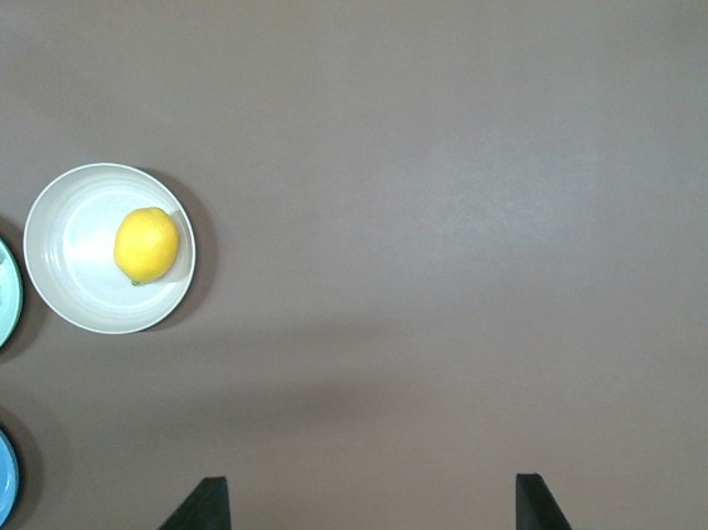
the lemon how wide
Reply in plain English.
I'd put it at 0.079 m.
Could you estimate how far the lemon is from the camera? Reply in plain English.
Roughly 0.528 m from the viewpoint.
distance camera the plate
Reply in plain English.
It's about 0.581 m away.
